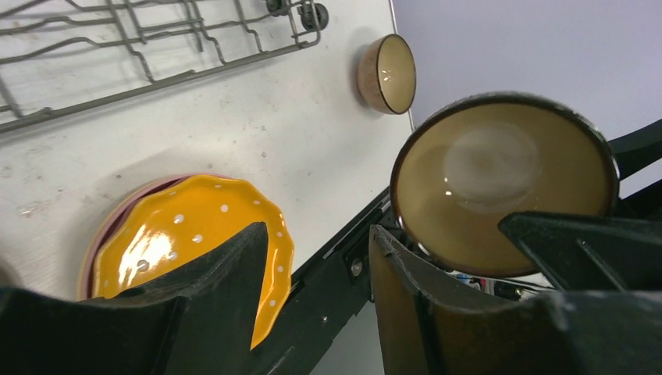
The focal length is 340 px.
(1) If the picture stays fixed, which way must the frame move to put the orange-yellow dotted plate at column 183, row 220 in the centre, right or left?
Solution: Left.
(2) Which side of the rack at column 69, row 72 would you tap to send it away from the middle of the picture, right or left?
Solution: Right.
